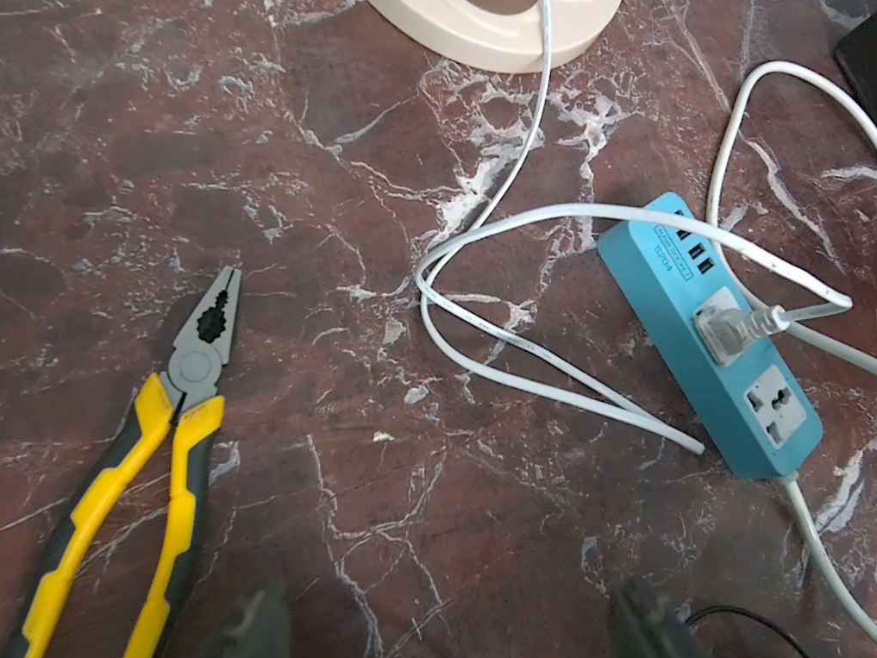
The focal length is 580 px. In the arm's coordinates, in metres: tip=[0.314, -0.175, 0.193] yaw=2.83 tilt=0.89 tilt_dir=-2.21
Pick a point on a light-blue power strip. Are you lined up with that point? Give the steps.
Light-blue power strip: at (709, 335)
Going straight down, the gripper lands at: (293, 545)
Gap right in the picture ≈ 0.209 m
Gap up in the picture ≈ 0.097 m
Picture right, in the arm's axes = (cos(yaw), sin(yaw)) = (cos(2.83), sin(2.83)) = (-0.952, 0.307)
Picture up, in the arm's axes = (-sin(yaw), cos(yaw)) = (-0.307, -0.952)
Move = gap right * picture right + gap up * picture up = 0.209 * (-0.952, 0.307) + 0.097 * (-0.307, -0.952) = (-0.229, -0.028) m
Target = tip + move = (0.314, -0.175) + (-0.229, -0.028) = (0.085, -0.203) m
Distance to move = sqrt((-0.229)^2 + (-0.028)^2) = 0.231 m
Lined up (within 0.02 m)? 0.231 >= 0.02, so no
